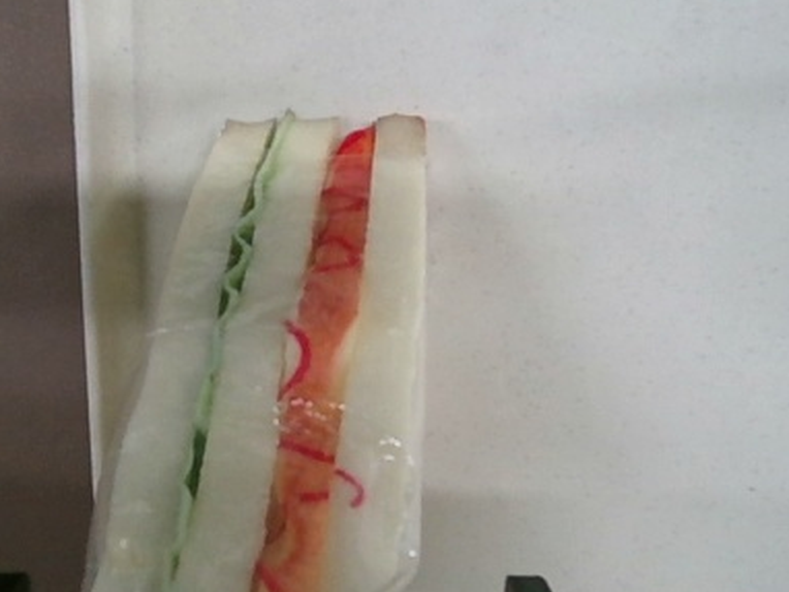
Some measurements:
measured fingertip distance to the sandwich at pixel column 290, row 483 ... 4.9 centimeters.
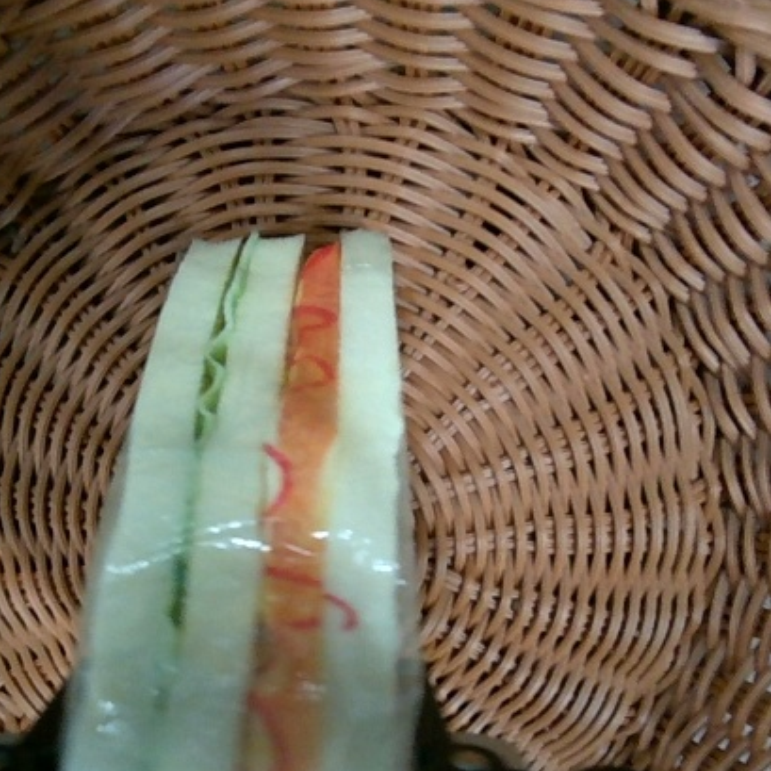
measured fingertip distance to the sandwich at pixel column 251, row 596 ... 5.4 centimeters.
